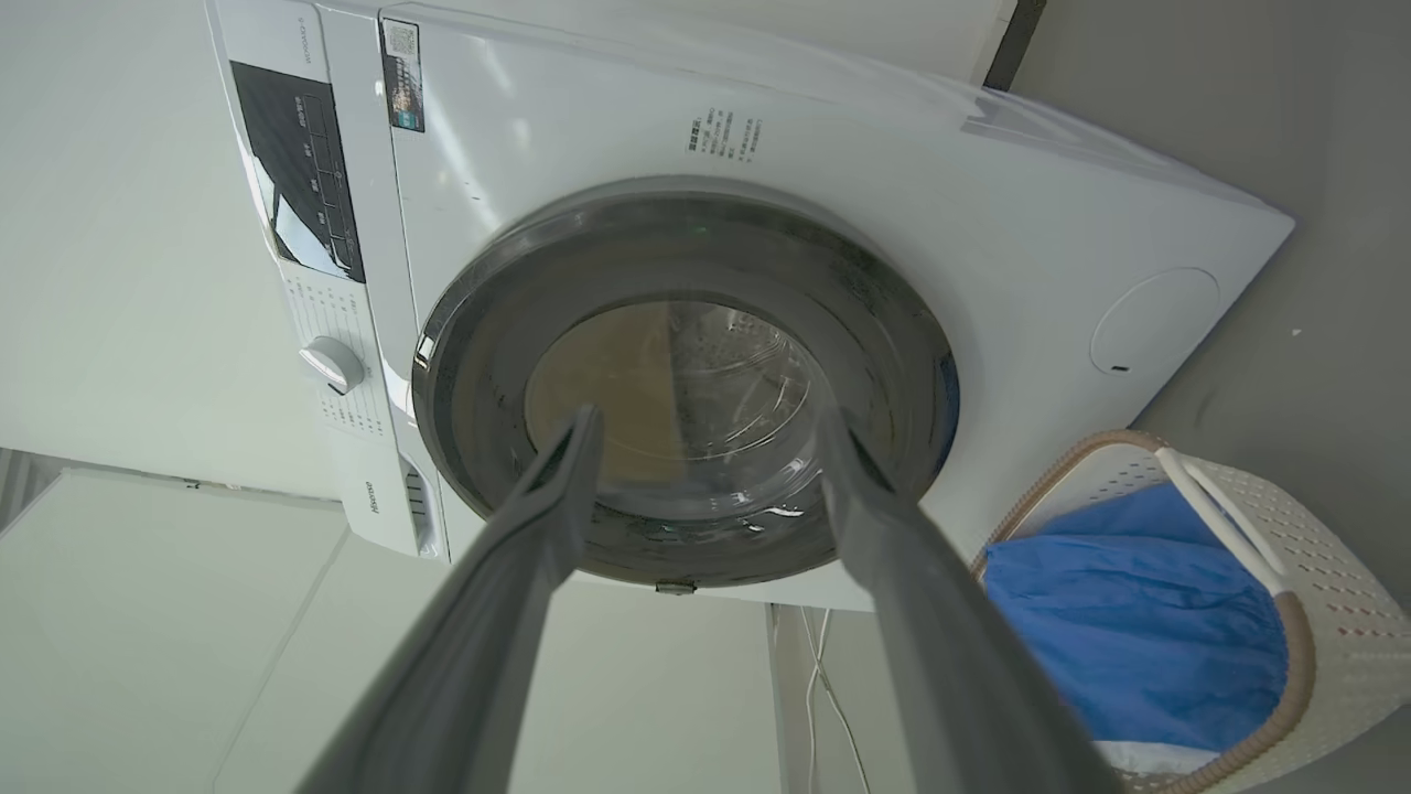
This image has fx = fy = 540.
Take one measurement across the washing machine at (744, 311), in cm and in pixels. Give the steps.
True size ≈ 82.8 cm
Edges: (269, 247), (1175, 369)
Apparent size = √((1175 − 269)² + (369 − 247)²) = 914 px
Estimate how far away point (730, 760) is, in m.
1.249
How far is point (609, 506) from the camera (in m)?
0.631
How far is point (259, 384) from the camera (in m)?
1.227
